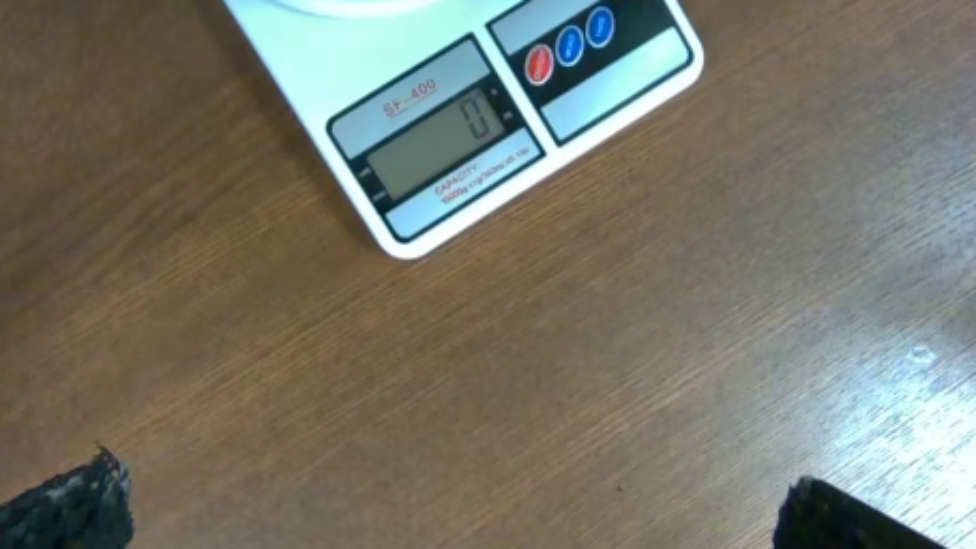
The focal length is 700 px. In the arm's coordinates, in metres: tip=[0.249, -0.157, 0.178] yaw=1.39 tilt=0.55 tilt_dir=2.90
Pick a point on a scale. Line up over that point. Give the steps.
Scale: pixel (460, 80)
Where the gripper would land: (444, 389)
Error right in the image ~ 0.003 m
Error up in the image ~ 0.121 m
Image right, in the arm's axes = (cos(yaw), sin(yaw)) = (cos(1.39), sin(1.39)) = (0.180, 0.984)
Image up, in the arm's axes = (-sin(yaw), cos(yaw)) = (-0.984, 0.180)
Move = error right * image right + error up * image up = 0.003 * (0.180, 0.984) + 0.121 * (-0.984, 0.180) = (-0.119, 0.025) m
Target = tip + move = (0.249, -0.157) + (-0.119, 0.025) = (0.130, -0.132) m
Distance to move = sqrt((-0.119)**2 + 0.025**2) = 0.122 m
Lined up to begin with (within 0.02 m)? 0.122 >= 0.02, so no
